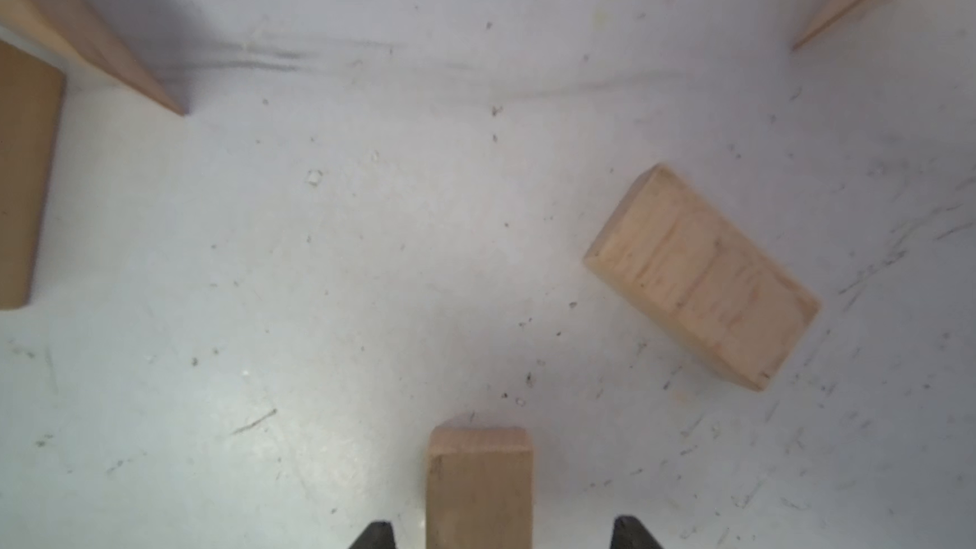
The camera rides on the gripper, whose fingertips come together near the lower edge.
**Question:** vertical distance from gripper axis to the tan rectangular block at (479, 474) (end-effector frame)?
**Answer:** Up by 1.4 cm

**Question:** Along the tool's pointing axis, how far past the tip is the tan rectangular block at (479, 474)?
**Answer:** 0.8 cm

